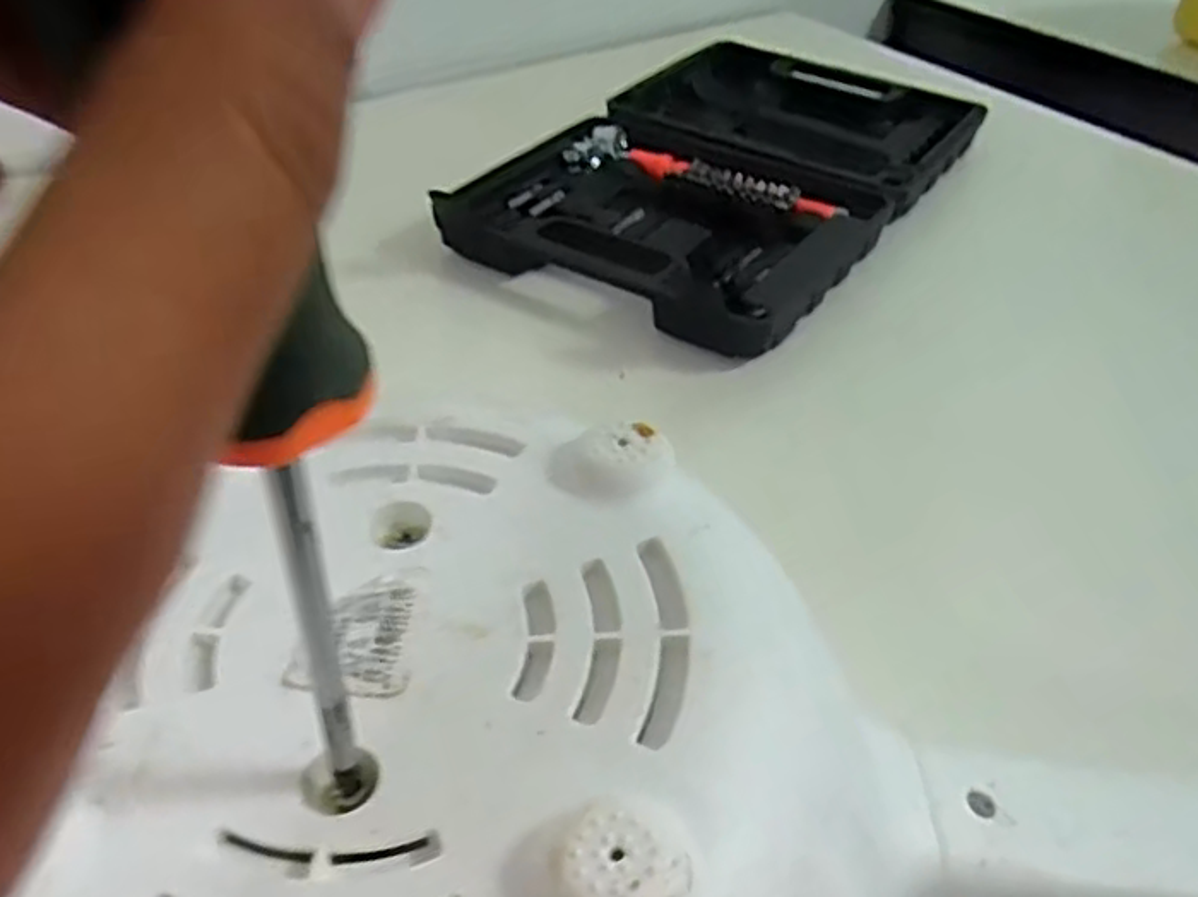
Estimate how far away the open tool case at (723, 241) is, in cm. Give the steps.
Opposite edges: (431, 203), (984, 109)
Real size ≈ 34.9 cm
Size in pixels = √((984 − 431)² + (203 − 109)²) = 561 px
Focal length ≈ 970 px
Distance from the camera = focal length × real size ÷ size in pixels = 970 × 34.9 ÷ 561 = 60.3 cm
